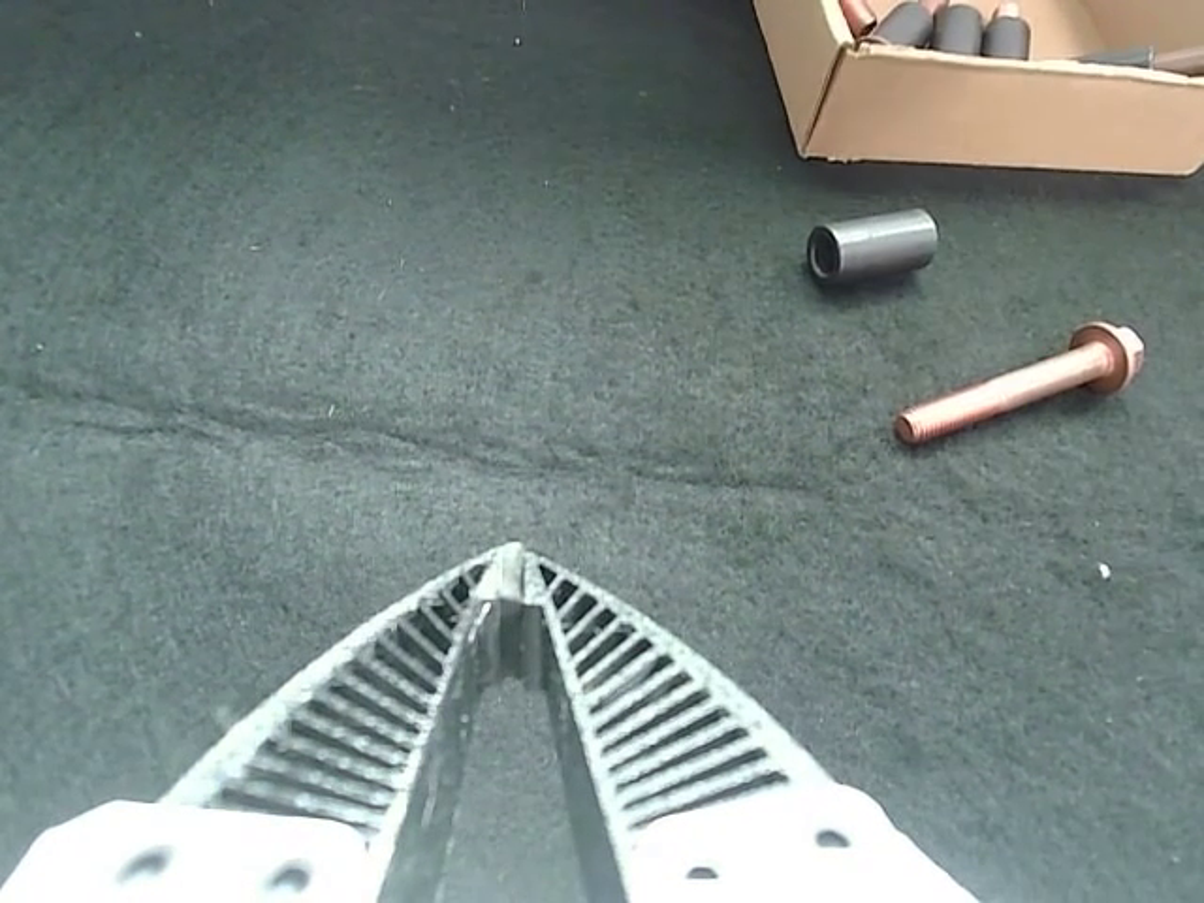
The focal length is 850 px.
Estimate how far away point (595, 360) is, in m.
0.219
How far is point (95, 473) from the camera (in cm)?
18.2
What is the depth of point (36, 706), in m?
0.158
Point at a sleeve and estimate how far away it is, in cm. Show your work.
Pixel: (871, 249)
Opposite edges: (808, 259), (938, 238)
Span in the image = √((938 - 808)² + (259 - 238)²) = 132 px
Actual span ≈ 3.6 cm
Distance = focal length × actual span / span in the image = 850 × 3.6 / 132 = 23.2 cm
